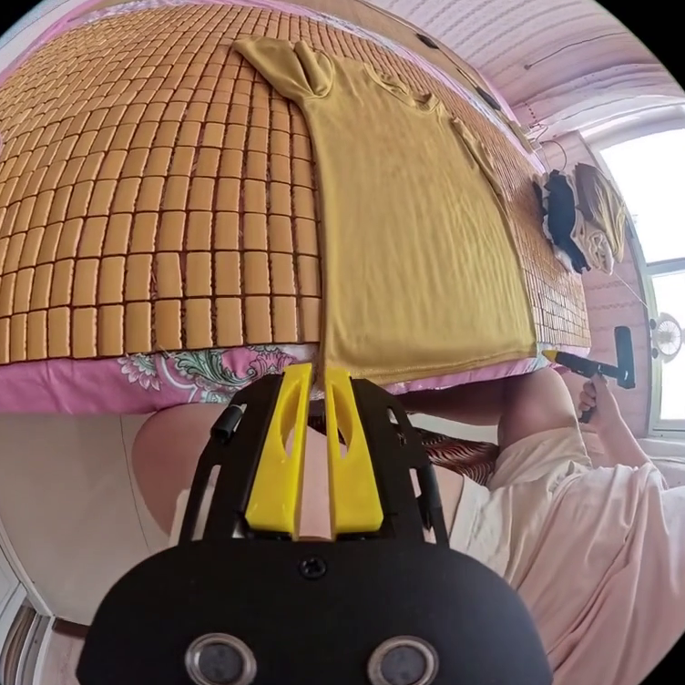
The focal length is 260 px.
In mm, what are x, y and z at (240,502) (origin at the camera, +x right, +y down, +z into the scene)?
(-27, 43, 57)

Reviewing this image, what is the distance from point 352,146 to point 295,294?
0.224 m

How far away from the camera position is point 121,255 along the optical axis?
0.150 m

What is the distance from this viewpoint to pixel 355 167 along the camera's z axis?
0.886ft

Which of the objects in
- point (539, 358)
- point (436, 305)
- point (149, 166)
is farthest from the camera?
point (539, 358)

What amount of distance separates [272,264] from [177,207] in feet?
0.327

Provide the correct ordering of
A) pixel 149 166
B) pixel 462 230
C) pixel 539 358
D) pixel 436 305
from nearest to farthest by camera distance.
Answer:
pixel 149 166 < pixel 436 305 < pixel 462 230 < pixel 539 358

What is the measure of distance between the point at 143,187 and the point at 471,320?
406mm

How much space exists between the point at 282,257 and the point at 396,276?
0.127 meters

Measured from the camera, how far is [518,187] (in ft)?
1.979

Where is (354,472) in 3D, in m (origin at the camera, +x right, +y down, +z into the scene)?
(0.004, 0.038, 0.070)

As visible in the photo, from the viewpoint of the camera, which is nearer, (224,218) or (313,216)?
(224,218)

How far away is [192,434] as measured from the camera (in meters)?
0.159

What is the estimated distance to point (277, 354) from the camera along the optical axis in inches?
8.20

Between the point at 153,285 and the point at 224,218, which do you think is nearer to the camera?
the point at 153,285

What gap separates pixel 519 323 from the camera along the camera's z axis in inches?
16.67

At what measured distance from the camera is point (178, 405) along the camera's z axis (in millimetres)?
180

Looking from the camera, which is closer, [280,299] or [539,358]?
[280,299]

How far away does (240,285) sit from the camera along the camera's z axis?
19.3 cm

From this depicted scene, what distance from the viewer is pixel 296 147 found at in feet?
0.766

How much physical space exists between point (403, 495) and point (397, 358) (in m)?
0.213

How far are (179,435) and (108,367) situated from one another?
8.0cm

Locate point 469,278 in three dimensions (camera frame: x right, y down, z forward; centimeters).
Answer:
(18.7, -9.6, 35.0)
